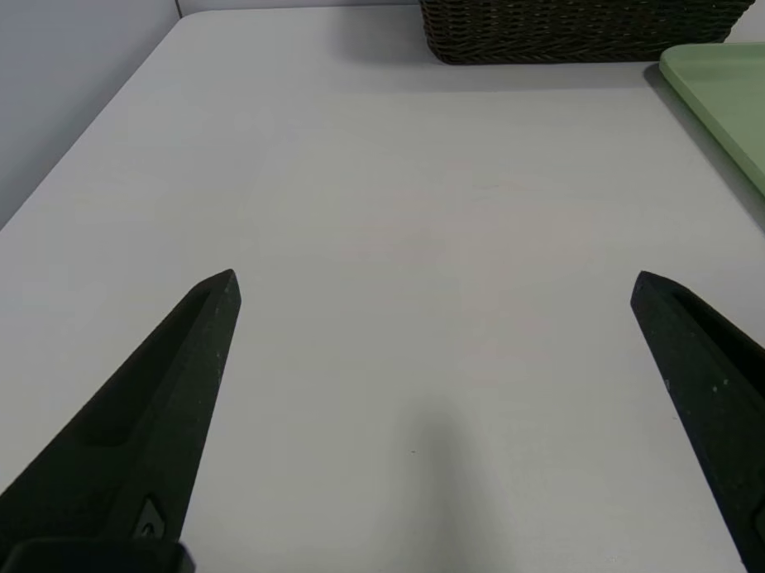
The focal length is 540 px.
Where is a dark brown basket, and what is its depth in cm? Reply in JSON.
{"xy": [482, 31], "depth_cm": 41.1}
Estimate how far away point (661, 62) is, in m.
0.399
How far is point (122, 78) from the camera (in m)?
0.455
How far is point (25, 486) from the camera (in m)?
0.067
